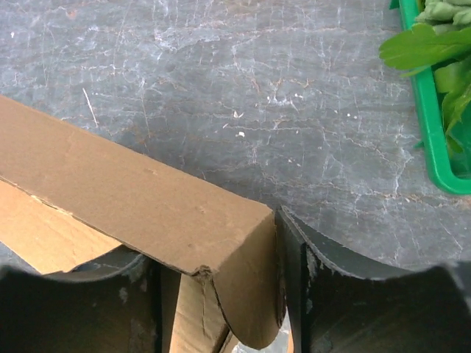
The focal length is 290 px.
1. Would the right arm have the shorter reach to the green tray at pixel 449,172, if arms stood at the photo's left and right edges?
yes
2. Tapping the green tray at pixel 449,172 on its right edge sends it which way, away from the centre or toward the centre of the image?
toward the centre
